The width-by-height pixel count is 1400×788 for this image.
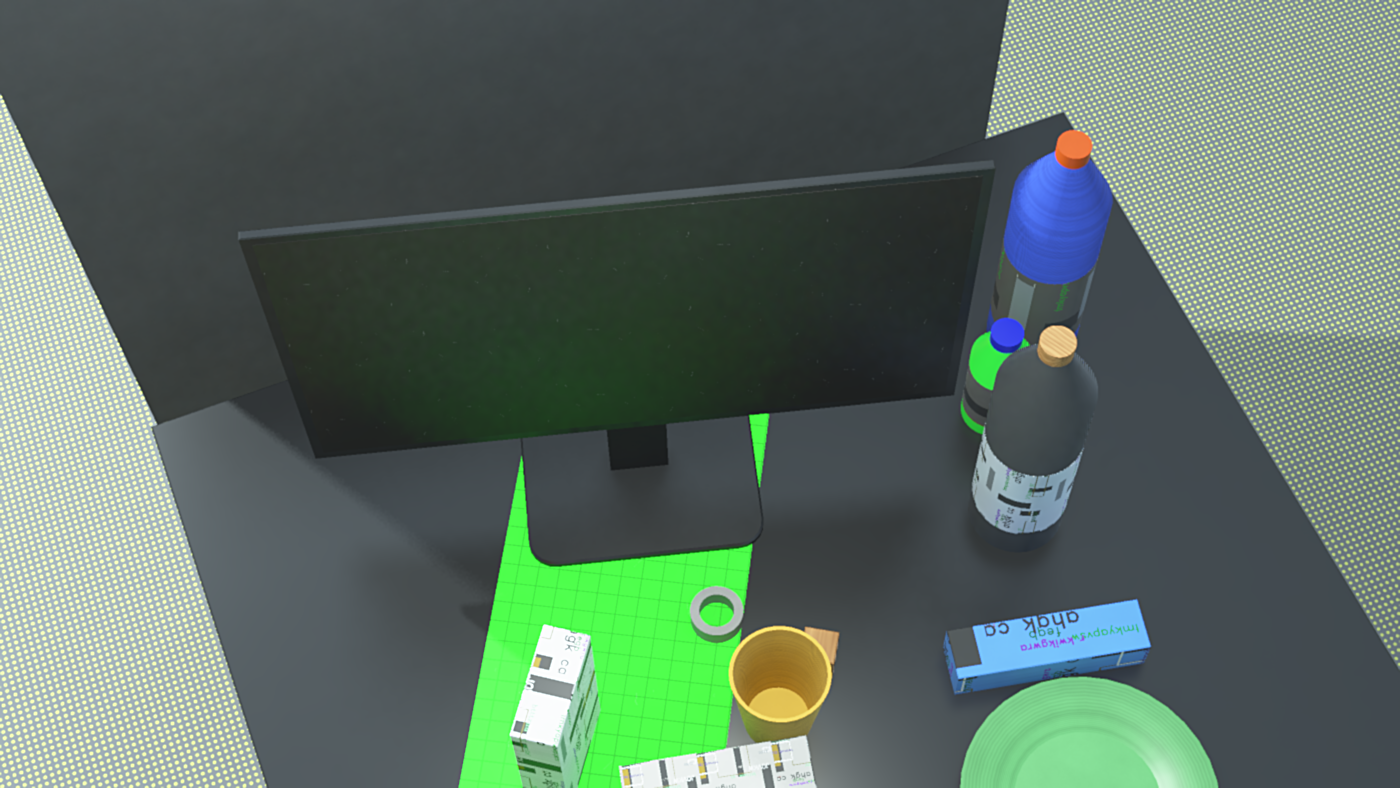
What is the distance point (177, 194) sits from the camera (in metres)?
2.095

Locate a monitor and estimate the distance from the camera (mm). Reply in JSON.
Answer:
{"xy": [627, 337], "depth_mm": 1854}

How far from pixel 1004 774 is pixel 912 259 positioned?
476mm

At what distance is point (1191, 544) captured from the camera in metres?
2.053

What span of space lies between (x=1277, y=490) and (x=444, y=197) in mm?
878

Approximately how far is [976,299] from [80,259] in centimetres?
87.3

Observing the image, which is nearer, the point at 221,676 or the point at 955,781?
the point at 955,781

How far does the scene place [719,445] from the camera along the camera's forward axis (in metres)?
2.095

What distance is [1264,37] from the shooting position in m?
3.196

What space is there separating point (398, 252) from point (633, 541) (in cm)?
45.4

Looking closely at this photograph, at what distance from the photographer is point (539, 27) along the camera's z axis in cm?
209.6

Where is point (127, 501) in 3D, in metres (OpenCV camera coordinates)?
(-0.740, 0.139, 2.849)

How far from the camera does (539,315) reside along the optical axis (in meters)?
1.808

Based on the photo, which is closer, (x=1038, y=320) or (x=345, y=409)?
(x=345, y=409)

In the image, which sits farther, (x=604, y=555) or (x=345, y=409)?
(x=604, y=555)

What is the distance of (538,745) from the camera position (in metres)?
1.789

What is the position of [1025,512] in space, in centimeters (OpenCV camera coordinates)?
(29.2, 10.6, 197.8)

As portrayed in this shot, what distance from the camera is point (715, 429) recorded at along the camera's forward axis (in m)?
2.103
